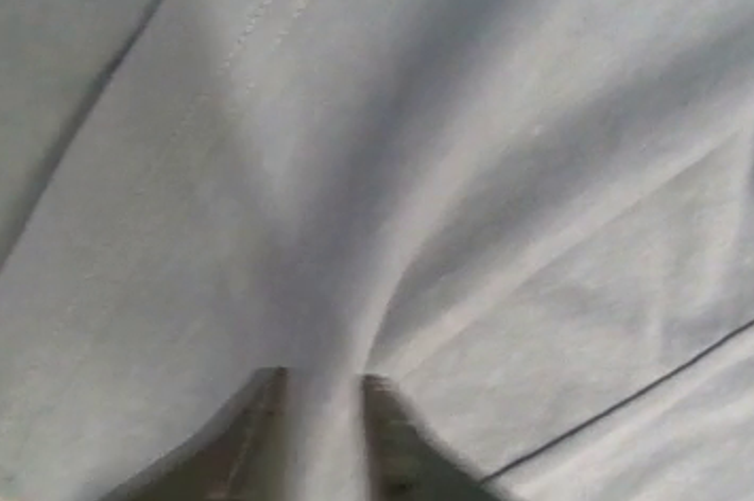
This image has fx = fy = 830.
The TCP must translate sideways to align with the cloth at x=566, y=100, by 53 mm to the right.
